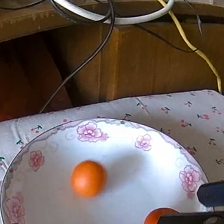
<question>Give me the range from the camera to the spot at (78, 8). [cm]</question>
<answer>24.7</answer>
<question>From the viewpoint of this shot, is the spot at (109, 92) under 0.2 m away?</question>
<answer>no</answer>
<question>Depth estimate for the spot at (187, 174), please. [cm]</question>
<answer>24.7</answer>
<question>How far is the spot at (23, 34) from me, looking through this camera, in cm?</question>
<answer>23.7</answer>
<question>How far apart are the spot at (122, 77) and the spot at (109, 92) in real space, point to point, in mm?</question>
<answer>32</answer>
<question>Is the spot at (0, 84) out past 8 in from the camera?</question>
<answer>yes</answer>
